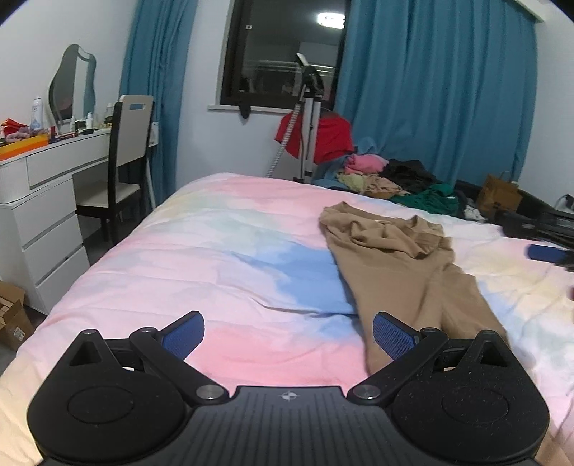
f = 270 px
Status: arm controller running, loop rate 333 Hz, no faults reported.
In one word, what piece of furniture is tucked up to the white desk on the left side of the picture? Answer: Chair
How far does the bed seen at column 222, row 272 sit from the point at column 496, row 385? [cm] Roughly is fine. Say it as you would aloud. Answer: thirty-four centimetres
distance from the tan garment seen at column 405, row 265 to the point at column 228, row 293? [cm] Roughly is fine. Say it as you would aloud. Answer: twenty-seven centimetres
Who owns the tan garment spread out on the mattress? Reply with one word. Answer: Unknown
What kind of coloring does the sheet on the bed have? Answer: Blended pastel pink, blue and white
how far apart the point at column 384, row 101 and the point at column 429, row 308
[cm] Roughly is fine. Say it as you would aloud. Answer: one hundred fifty-three centimetres
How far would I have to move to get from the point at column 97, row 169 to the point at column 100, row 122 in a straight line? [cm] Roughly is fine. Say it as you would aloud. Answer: thirty-two centimetres
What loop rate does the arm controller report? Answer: 333 Hz
